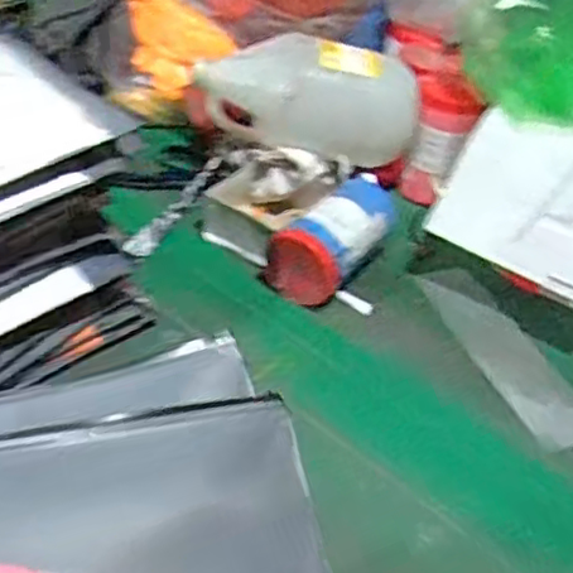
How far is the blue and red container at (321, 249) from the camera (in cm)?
94.9
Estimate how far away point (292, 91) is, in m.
0.97
